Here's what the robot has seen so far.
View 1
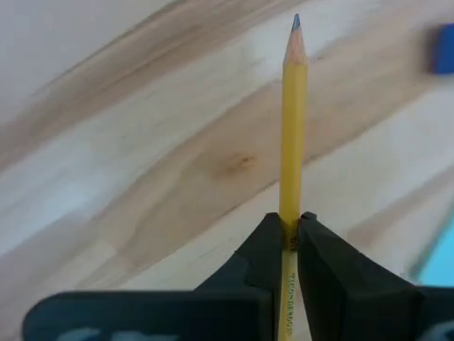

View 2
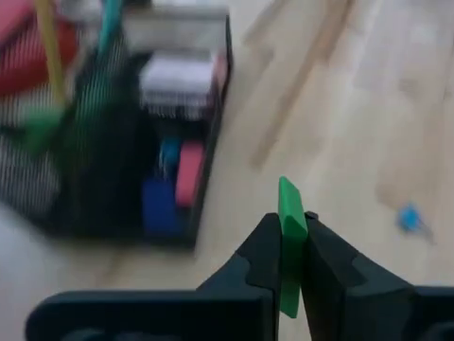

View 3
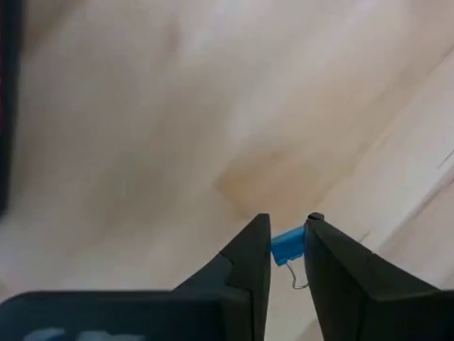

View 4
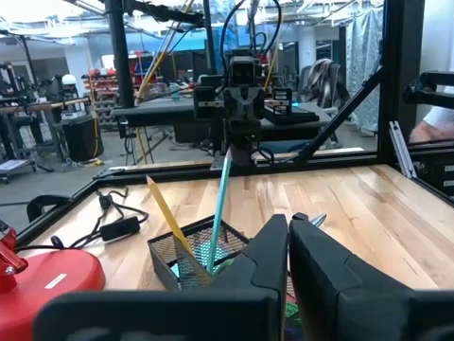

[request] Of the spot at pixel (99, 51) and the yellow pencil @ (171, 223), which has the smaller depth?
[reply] the yellow pencil @ (171, 223)
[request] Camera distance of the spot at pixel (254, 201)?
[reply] 0.608 meters
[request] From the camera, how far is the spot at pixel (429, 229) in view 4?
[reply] 0.438 meters
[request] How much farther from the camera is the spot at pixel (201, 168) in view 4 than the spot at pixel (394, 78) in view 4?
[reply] 0.138 meters
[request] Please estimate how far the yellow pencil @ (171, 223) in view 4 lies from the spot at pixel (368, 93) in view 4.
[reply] 0.599 meters
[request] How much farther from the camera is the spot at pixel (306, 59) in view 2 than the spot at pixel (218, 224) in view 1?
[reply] 0.131 meters
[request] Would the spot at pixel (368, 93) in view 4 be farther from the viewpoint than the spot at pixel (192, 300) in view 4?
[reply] yes
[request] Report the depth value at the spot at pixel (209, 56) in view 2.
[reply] 0.297 meters
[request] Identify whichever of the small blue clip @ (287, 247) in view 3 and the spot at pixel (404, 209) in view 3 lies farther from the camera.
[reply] the spot at pixel (404, 209) in view 3
